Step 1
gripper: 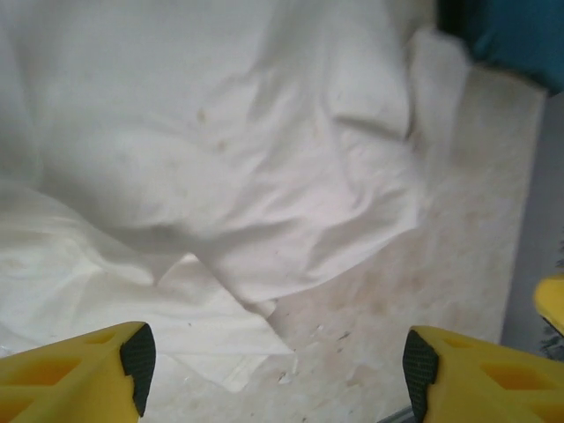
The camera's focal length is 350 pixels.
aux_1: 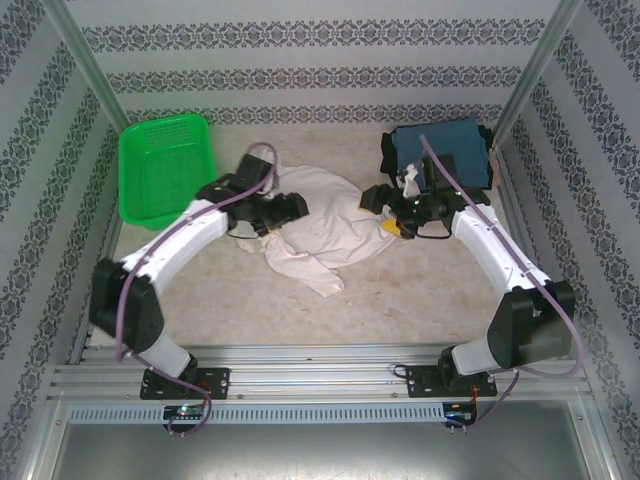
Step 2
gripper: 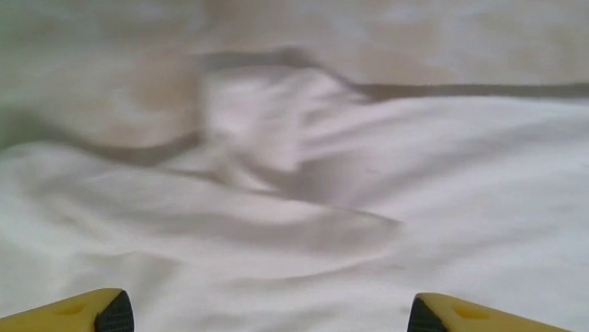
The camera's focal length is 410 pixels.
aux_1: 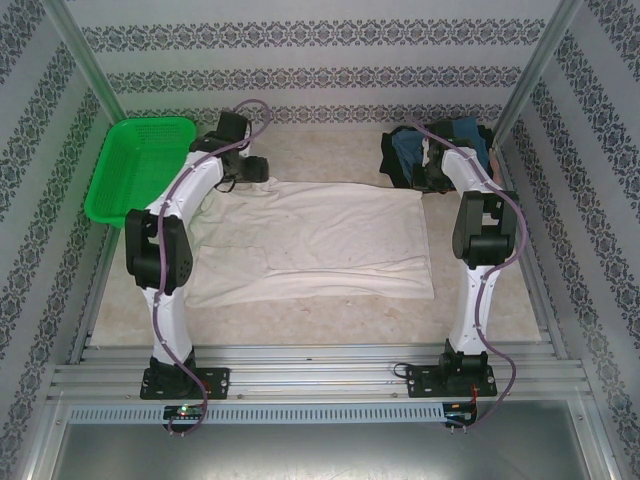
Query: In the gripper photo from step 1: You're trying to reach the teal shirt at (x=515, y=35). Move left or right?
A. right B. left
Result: A
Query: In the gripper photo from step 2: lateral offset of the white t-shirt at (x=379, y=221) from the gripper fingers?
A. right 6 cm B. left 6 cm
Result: A
